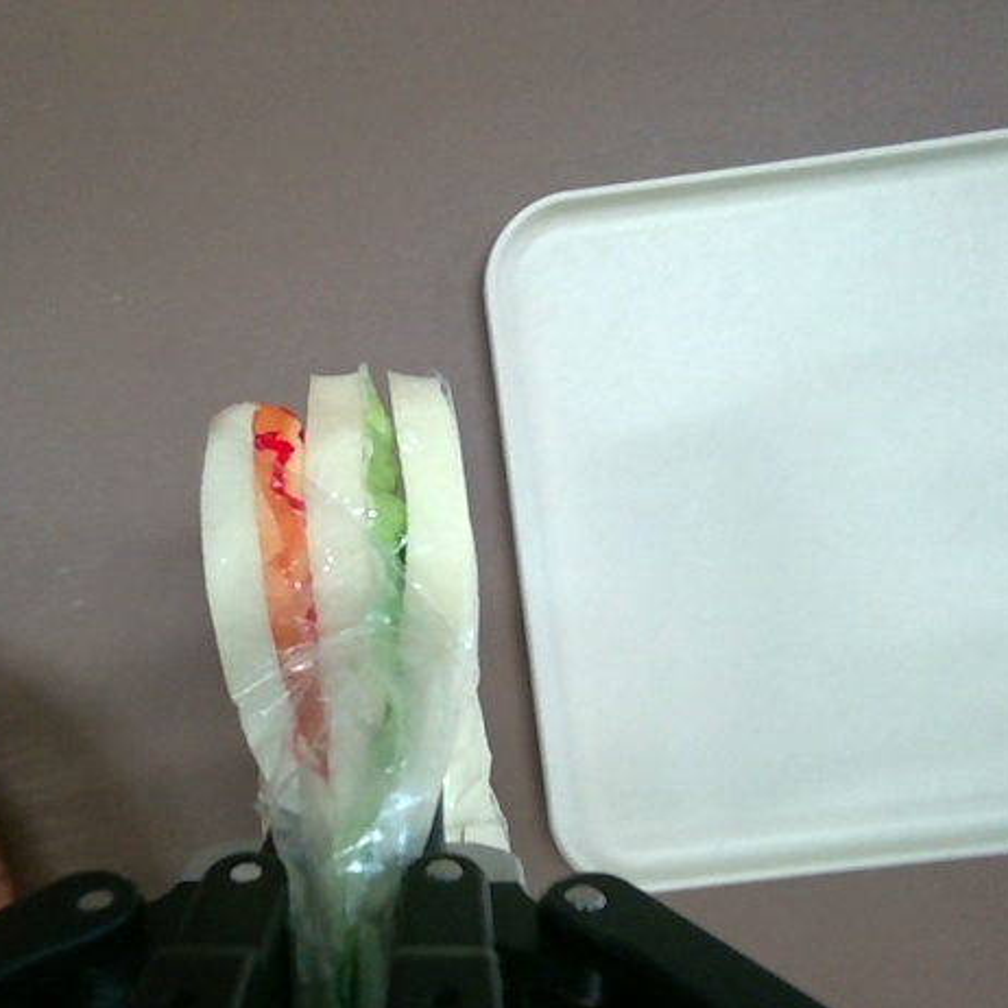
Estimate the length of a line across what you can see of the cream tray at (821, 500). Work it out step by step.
Physical size ≈ 27.1 cm
Opposite edges: (800, 162), (876, 867)
Size in the image = sqrt((876 - 800)^2 + (867 - 162)^2) = 709 px
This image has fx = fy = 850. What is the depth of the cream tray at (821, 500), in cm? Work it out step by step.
Distance = focal length * physical size / size in the image = 850 * 27.1 / 709 = 32.5 cm
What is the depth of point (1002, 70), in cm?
31.0
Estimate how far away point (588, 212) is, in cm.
31.7
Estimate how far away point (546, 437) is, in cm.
32.4
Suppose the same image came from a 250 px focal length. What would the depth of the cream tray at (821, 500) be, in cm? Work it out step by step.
Distance = focal length * physical size / size in the image = 250 * 27.1 / 709 = 9.6 cm
